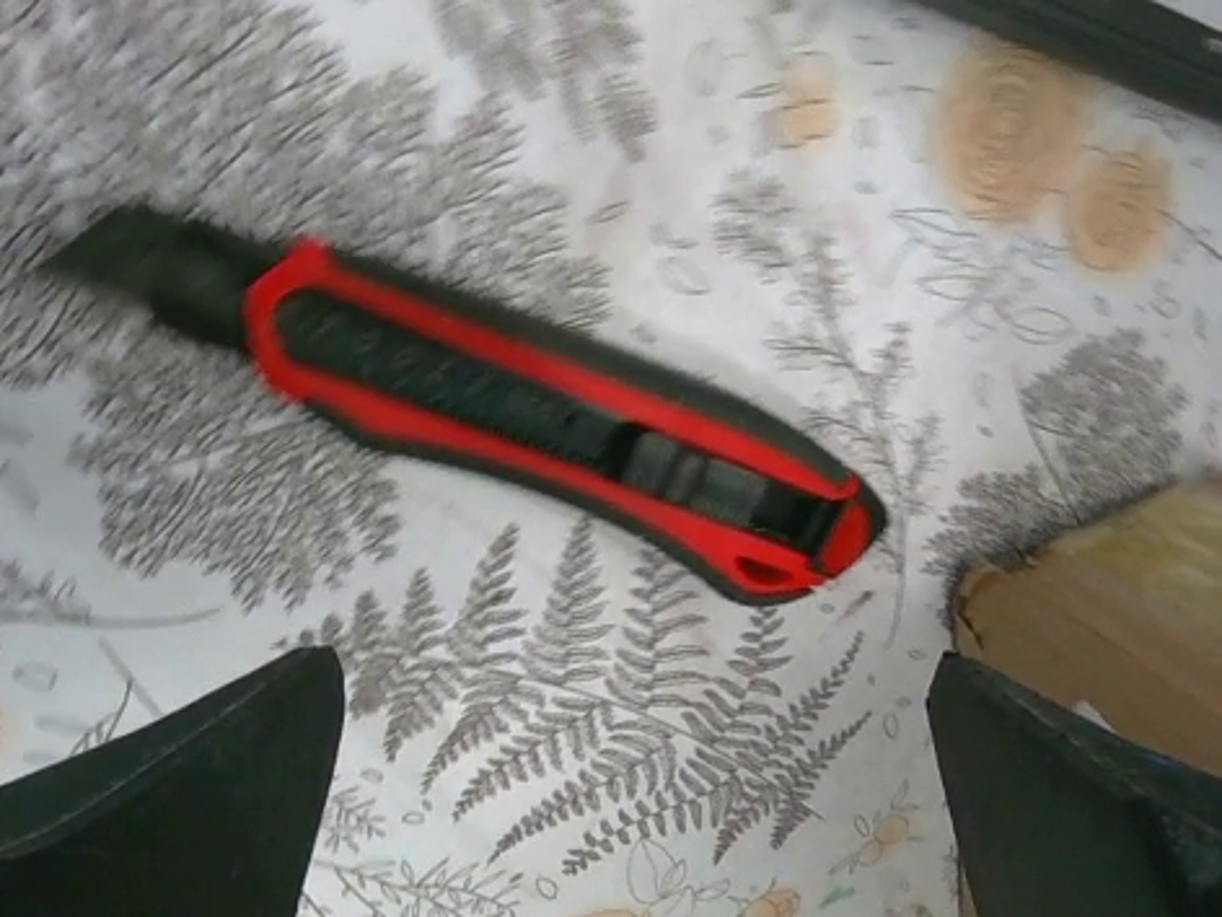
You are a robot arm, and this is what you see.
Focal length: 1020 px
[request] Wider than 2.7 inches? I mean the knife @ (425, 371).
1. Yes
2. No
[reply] 2
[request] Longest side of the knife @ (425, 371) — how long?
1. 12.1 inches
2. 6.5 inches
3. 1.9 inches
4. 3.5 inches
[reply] 2
